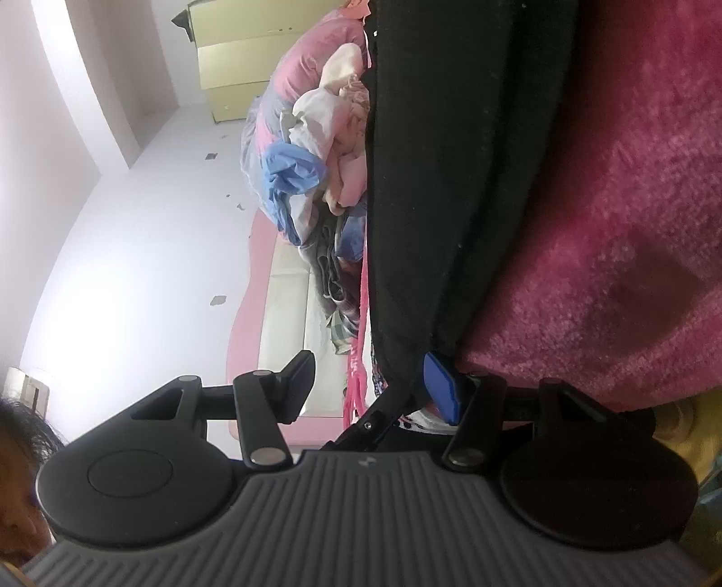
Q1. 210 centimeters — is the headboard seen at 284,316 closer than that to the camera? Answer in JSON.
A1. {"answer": true}

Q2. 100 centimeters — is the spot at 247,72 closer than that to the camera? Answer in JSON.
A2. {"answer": false}

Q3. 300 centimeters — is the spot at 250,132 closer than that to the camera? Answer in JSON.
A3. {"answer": true}

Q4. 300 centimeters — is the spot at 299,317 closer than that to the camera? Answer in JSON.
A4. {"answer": true}

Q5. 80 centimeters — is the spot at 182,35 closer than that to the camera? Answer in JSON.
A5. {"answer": false}

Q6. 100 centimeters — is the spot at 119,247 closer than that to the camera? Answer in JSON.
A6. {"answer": false}

